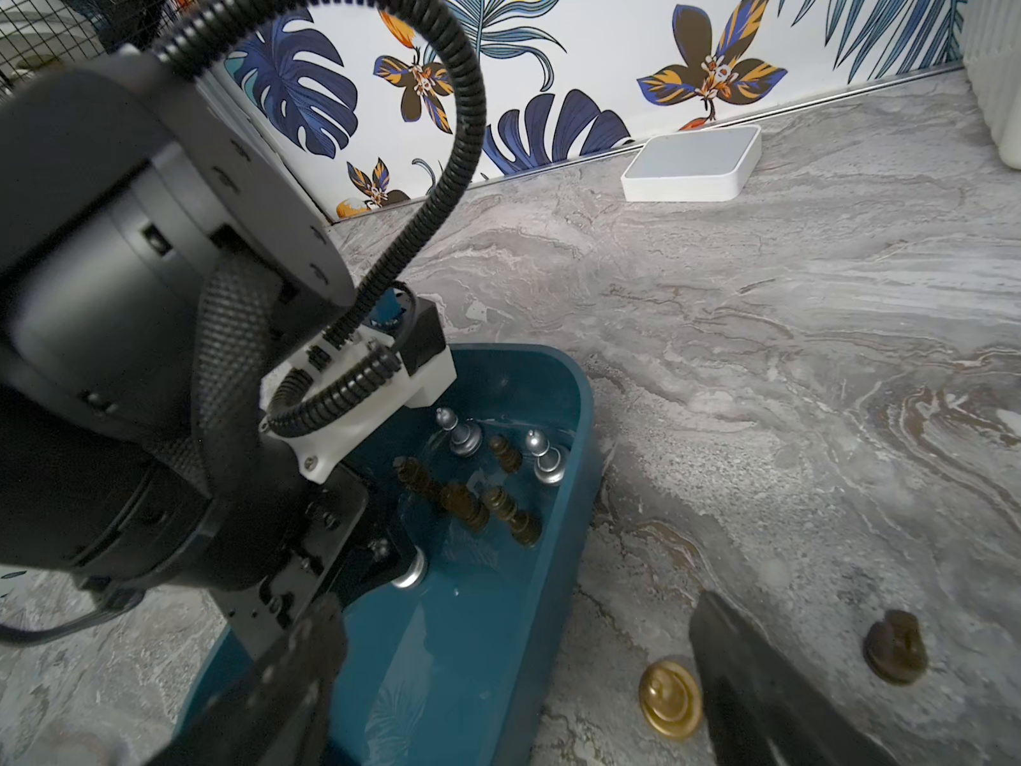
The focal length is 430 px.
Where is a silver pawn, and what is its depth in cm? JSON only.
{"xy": [465, 432], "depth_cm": 30.8}
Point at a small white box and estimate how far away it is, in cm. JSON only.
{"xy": [695, 166], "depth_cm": 37.2}
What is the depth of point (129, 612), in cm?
35.7
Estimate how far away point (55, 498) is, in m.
0.107
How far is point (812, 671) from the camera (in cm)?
17.1
